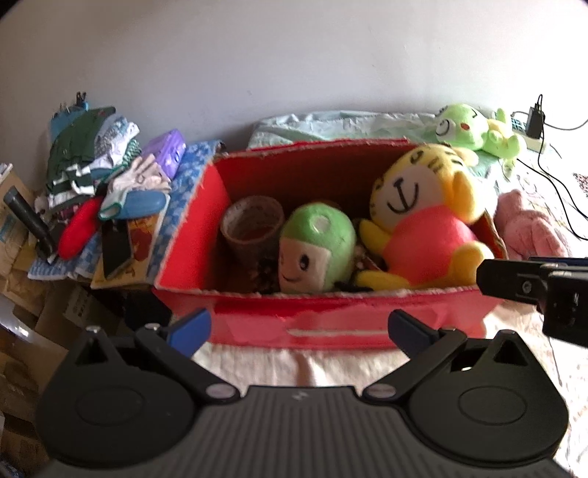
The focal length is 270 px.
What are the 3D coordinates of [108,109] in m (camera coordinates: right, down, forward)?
(-0.508, -0.358, 0.517)

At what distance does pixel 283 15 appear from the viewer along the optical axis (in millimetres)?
434

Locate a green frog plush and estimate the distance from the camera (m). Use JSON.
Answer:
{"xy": [474, 127], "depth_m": 0.398}

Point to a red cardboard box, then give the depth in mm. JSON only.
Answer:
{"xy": [316, 324], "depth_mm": 214}

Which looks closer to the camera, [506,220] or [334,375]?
[334,375]

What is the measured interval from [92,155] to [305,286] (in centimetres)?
58.4

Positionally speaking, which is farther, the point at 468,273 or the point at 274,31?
the point at 274,31

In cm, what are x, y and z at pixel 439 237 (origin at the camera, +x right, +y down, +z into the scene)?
(11.3, -0.7, 20.7)

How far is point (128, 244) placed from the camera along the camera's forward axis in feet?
1.384

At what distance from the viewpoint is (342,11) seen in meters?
0.413

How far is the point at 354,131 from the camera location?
1.776 feet

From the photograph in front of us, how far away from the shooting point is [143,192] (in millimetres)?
464

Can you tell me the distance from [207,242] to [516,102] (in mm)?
782

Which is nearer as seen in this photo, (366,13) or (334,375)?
(334,375)

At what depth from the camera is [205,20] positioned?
44.0cm

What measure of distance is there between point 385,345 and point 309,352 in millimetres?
81

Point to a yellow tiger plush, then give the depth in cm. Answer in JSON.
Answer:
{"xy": [423, 217], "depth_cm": 22.5}

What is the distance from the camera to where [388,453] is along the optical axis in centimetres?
3.9

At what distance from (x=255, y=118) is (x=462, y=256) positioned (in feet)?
2.088

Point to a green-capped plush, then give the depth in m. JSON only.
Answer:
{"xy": [316, 246], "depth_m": 0.235}

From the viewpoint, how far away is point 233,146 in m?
0.729
